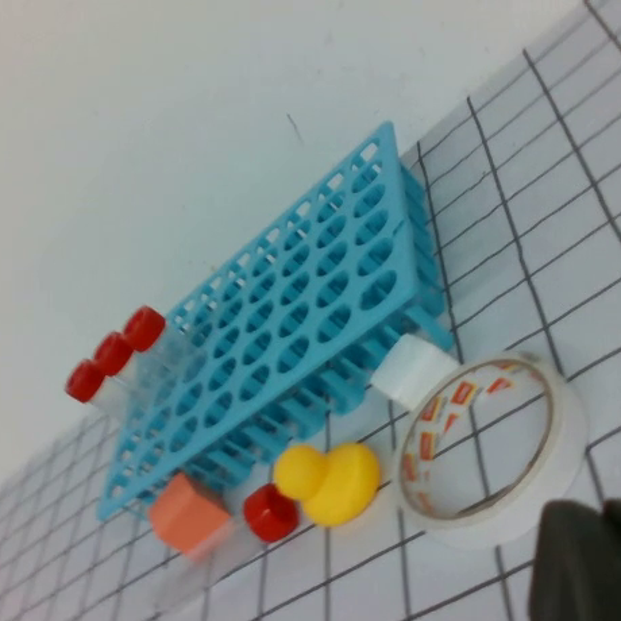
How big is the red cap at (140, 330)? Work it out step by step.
Real size ≈ 2.9 cm
Opposite edges: (128, 343), (158, 313)
Size in the image = √((158 − 128)² + (343 − 313)²) = 42 px
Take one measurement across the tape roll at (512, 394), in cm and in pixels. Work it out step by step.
Real size ≈ 8.7 cm
Opposite edges: (416, 524), (562, 378)
Size in the image = √((562 − 416)² + (524 − 378)²) = 206 px
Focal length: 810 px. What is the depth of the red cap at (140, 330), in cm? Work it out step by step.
Depth = focal length × real size / size in the image = 810 × 2.9 / 42 = 55.9 cm
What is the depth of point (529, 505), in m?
0.32
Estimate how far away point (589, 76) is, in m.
0.49
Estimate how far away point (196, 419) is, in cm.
51.4
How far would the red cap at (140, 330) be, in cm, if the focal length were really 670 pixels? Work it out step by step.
Depth = focal length × real size / size in the image = 670 × 2.9 / 42 = 46.3 cm
